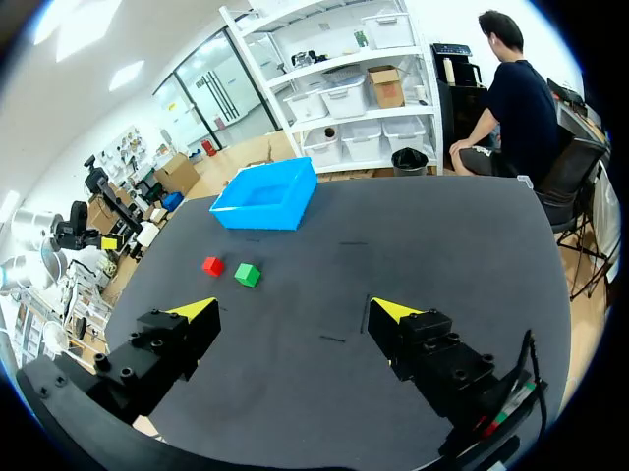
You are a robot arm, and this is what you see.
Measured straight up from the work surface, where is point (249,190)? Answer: 17 millimetres.
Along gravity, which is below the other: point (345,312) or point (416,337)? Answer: Point (345,312).
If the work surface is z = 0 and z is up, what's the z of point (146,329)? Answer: 231 millimetres.
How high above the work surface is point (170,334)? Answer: 224 millimetres.
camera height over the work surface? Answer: 272 millimetres.
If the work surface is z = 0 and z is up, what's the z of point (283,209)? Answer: 60 millimetres.
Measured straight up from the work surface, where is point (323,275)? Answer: 0 millimetres.
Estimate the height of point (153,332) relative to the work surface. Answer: 229 millimetres.
